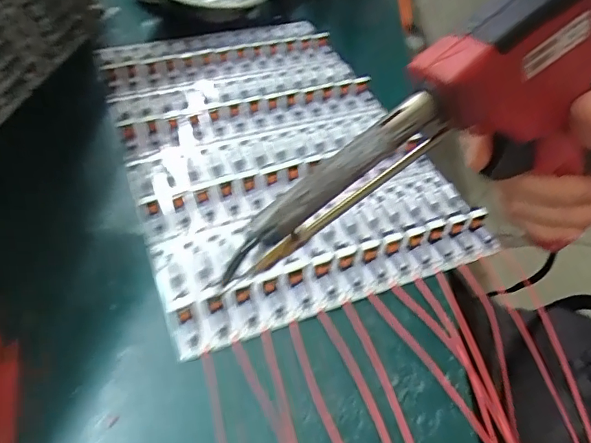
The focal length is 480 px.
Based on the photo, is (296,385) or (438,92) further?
(296,385)

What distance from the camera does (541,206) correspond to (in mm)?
244

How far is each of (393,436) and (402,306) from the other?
0.070 meters

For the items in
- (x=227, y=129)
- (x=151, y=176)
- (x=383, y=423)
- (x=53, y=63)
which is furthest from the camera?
(x=53, y=63)

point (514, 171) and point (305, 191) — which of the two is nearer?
point (305, 191)

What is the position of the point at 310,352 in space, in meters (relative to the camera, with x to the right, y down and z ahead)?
(0.007, 0.065, 0.241)

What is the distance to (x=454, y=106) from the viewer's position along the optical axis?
18.0 cm

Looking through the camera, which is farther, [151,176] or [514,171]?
[151,176]

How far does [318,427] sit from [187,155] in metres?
0.197

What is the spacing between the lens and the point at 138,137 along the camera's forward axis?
1.091ft

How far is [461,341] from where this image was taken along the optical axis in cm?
25.0

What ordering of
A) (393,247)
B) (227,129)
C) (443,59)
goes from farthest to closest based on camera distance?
(227,129)
(393,247)
(443,59)

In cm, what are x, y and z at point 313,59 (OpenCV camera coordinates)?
(1.6, -14.1, 41.6)

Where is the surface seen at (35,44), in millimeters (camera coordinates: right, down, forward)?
(-213, -145, 394)

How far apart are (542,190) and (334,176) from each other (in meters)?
0.123

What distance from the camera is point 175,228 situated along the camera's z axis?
285 millimetres

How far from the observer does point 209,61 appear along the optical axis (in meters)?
0.401

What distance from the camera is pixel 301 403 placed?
0.737ft

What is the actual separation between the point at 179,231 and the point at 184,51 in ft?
0.645

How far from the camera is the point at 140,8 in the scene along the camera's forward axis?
1.666 ft

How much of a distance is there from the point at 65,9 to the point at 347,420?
418 mm

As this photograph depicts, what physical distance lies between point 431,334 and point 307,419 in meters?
0.079

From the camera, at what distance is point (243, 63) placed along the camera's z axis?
0.404 metres
